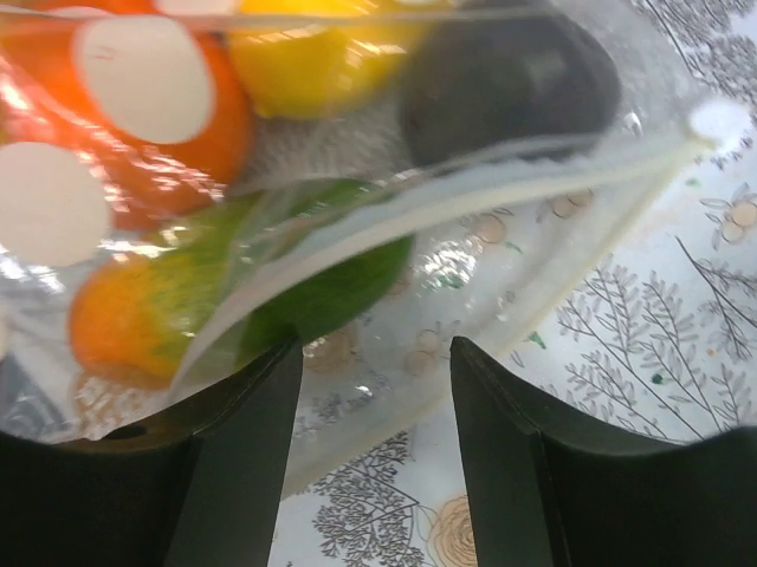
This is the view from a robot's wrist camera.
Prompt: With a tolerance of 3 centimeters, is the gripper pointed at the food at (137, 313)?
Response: No

